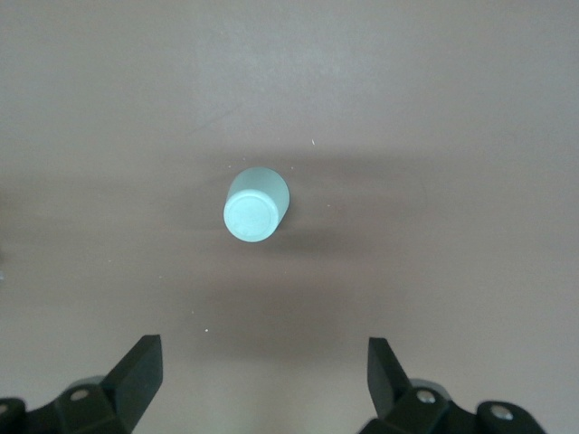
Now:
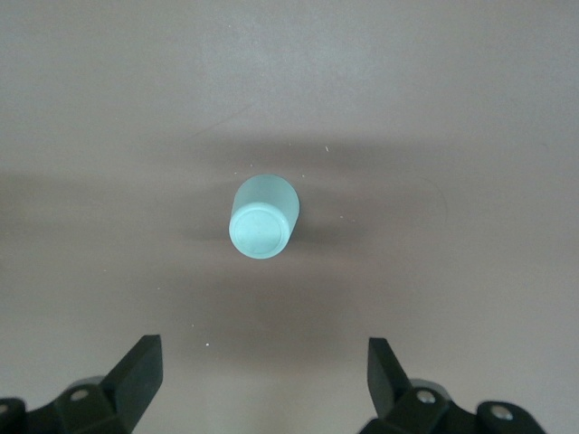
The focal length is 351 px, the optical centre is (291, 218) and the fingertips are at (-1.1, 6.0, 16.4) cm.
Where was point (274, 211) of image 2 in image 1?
[265, 197]
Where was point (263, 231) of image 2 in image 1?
[255, 215]
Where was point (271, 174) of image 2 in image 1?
[263, 166]
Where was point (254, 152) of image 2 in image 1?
[247, 146]
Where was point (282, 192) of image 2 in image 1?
[273, 181]
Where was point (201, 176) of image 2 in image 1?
[198, 170]
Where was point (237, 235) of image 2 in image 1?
[231, 220]
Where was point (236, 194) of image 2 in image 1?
[230, 186]
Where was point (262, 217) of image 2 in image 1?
[254, 203]
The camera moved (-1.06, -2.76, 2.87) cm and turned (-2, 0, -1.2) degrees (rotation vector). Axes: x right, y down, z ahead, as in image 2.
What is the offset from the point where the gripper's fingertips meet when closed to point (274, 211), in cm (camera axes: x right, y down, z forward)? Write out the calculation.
Same point in image 1: (265, 197)
Lens distortion: small
Without the rotation = (265, 197) rotated by (2, 0, 1.2) degrees = (266, 184)
Disparity in y = 184 − 211 = -27 px
Pixels from centre = 184 − 218 = -34 px
Depth = (focal length × move down − pixels from centre × move ahead) ÷ disparity = (351 × (-2.76) − (-34) × 2.87) ÷ (-27) = (-968.76 − (-97.58)) ÷ (-27) = -871.18 ÷ (-27) = 32.3 cm
Right of the camera = (x − centre x) × depth ÷ focal length = (274 − 291) × 32.3 ÷ 351 = -1.6 cm
Down from the camera = (y − centre y) × depth ÷ focal length = (211 − 218) × 32.3 ÷ 351 = -0.6 cm
From the fingertips = (right, down, depth) − fingertips = (-1.6, -0.6, 32.3) − (-1.1, 6.0, 16.4) = (-0.5, -6.6, 15.9) cm
If I closed now, would that point be between the fingertips? no
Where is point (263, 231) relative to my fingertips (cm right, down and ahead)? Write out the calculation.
Same point in image 1: (255, 215)
Lens distortion: small
Without the rotation = (255, 215) rotated by (2, 0, 1.2) degrees = (255, 202)
Disparity in y = 202 − 231 = -29 px
Pixels from centre = 202 − 218 = -16 px
Depth = (focal length × move down − pixels from centre × move ahead) ÷ disparity = (351 × (-2.76) − (-16) × 2.87) ÷ (-29) = (-968.76 − (-45.92)) ÷ (-29) = -922.84 ÷ (-29) = 31.8 cm
Right of the camera = (x − centre x) × depth ÷ focal length = (263 − 291) × 31.8 ÷ 351 = -2.5 cm
Down from the camera = (y − centre y) × depth ÷ focal length = (231 − 218) × 31.8 ÷ 351 = 1.2 cm
From the fingertips = (right, down, depth) − fingertips = (-2.5, 1.2, 31.8) − (-1.1, 6.0, 16.4) = (-1.4, -4.8, 15.4) cm
If I closed now, would that point be between the fingertips? no
